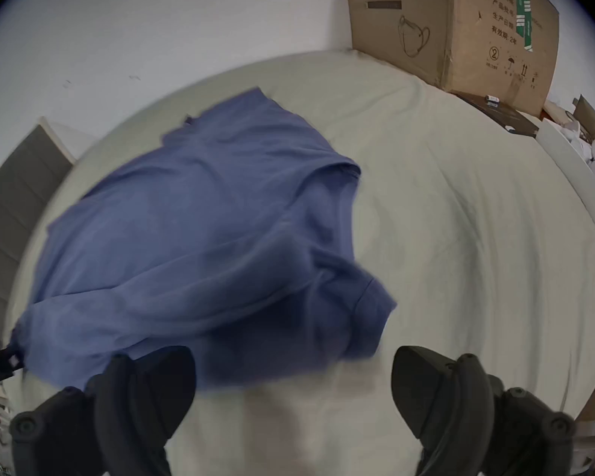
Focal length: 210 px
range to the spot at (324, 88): 344mm.
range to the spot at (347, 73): 396mm.
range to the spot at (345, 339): 118mm.
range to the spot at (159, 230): 188mm.
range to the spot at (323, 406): 100mm.
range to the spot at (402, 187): 183mm.
